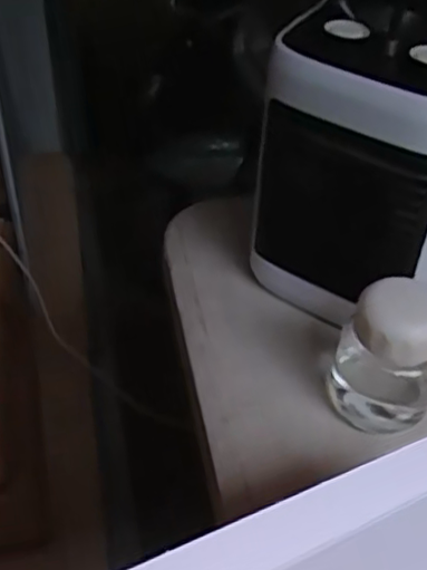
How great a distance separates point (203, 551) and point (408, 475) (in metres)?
0.130

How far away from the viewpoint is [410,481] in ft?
1.260

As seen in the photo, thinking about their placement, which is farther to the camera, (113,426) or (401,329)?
(113,426)

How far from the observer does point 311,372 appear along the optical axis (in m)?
0.559

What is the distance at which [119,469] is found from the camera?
4.436 ft

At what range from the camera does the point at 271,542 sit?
34.0 cm

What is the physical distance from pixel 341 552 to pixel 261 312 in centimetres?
26.1

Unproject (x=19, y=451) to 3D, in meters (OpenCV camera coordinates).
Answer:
(-0.305, 0.262, 1.113)

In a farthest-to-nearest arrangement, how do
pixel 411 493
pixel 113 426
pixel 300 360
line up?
pixel 113 426, pixel 300 360, pixel 411 493

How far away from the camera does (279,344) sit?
56.6 cm

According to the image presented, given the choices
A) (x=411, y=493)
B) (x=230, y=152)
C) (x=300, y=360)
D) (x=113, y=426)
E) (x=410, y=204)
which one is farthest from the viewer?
(x=230, y=152)

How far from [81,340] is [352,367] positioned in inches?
60.63

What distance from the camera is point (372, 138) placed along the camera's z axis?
48.9 cm

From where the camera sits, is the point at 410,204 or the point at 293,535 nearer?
the point at 293,535

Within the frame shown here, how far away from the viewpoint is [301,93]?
492 millimetres

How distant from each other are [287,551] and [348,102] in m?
0.295

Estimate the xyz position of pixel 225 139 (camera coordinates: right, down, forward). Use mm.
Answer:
(29, -328, 1601)

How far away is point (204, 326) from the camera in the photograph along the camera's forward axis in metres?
0.591

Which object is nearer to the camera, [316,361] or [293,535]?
[293,535]

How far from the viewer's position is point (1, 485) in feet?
3.635

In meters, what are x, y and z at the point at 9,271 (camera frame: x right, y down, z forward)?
(-0.332, -0.021, 1.158)

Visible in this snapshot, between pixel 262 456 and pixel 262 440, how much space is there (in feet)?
0.039

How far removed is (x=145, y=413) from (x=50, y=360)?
248 millimetres
